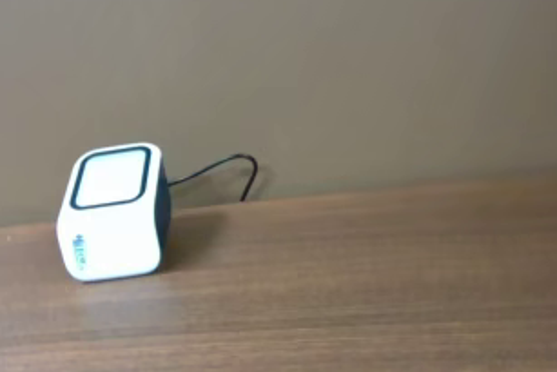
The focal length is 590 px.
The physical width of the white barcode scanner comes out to 9.8 cm.
